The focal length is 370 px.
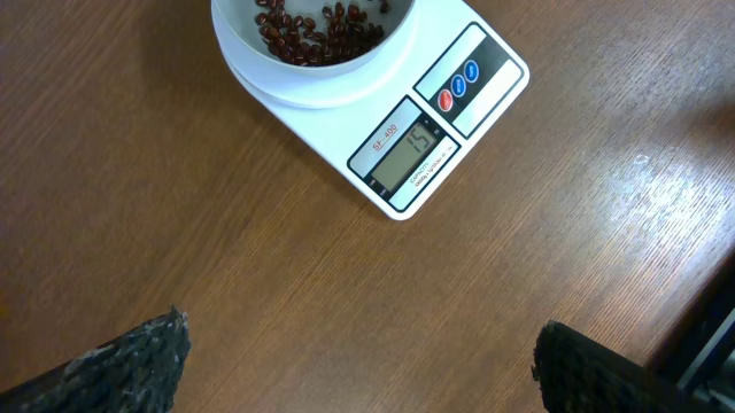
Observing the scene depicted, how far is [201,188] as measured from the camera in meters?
0.29

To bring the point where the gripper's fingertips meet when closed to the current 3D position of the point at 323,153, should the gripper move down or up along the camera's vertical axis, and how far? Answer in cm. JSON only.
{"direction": "up", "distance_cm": 7.3}

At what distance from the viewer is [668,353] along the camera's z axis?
0.29m

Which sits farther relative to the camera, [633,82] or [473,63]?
[633,82]

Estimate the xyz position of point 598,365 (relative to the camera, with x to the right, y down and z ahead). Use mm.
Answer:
(46, 32, 74)

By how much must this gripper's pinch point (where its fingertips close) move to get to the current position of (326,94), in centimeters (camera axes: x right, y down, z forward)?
(-2.7, -11.0, 15.8)

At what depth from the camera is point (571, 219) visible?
0.29 m

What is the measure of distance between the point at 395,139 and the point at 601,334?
22.2cm

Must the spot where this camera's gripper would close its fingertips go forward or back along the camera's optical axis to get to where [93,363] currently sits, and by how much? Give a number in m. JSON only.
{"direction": "back", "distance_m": 0.028}

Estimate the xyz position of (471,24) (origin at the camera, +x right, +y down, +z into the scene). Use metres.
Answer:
(0.075, -0.134, 0.271)

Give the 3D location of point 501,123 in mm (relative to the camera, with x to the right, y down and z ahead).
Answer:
(104, -66, 292)

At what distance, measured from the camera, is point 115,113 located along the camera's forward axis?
29.1 centimetres

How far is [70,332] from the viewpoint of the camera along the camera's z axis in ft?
0.94

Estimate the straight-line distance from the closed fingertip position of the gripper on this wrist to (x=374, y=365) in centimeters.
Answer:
21.2

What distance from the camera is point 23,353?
28.7 cm

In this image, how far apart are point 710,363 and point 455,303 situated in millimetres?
186

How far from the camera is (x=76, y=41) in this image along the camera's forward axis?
292mm

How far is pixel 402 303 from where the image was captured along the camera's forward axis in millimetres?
289

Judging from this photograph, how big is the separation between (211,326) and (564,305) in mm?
275

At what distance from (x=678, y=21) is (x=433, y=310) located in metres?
0.30

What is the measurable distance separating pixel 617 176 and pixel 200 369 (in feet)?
1.18

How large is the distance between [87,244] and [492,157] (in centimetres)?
32.3

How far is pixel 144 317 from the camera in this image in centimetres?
28.7
